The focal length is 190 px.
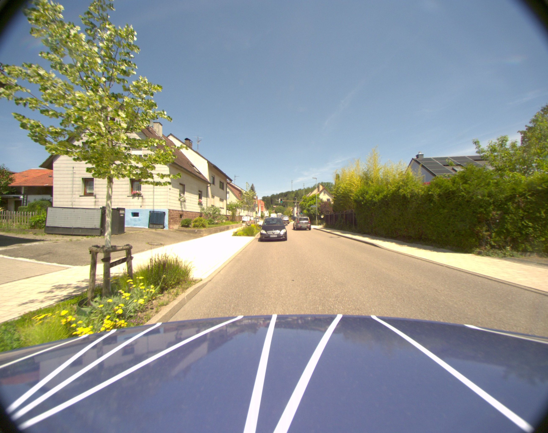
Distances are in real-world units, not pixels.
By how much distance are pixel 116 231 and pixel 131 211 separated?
17.6 feet

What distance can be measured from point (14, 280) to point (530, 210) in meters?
14.0

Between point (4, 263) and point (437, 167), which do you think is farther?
point (437, 167)

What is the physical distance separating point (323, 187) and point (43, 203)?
56.8 metres

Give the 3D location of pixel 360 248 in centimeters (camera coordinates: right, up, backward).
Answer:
(447, -153, -1002)

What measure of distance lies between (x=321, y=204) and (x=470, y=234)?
27.3 m

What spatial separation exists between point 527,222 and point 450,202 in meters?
1.94

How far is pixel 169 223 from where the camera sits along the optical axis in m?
14.9

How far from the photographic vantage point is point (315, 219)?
114 feet

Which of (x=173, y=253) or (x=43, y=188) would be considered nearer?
(x=173, y=253)

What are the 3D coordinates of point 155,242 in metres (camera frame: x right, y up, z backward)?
(-6.59, -1.31, -10.55)

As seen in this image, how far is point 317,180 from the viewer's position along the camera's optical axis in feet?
108

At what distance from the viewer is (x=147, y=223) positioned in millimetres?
14663

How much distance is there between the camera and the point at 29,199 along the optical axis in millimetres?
19839

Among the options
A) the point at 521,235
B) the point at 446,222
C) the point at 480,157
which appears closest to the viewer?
the point at 521,235

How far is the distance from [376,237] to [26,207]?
1293 inches

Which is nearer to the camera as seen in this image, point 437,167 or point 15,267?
point 15,267

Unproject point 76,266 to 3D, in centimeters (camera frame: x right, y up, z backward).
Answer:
(-621, -148, -601)

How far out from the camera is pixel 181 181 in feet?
54.6

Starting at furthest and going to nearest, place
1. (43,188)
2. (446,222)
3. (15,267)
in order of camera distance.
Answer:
(43,188)
(446,222)
(15,267)

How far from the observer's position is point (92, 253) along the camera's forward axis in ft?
23.8

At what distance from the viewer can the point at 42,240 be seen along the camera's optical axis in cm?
870

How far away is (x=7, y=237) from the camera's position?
8.91 m
